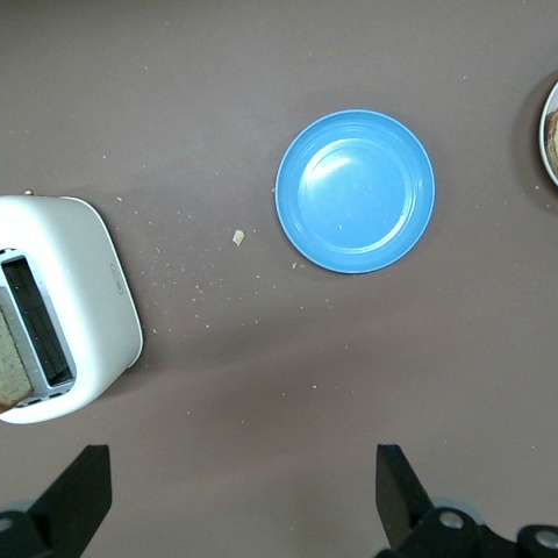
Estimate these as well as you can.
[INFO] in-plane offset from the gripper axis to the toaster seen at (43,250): 205 millimetres left and 71 millimetres up
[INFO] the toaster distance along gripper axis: 261 millimetres
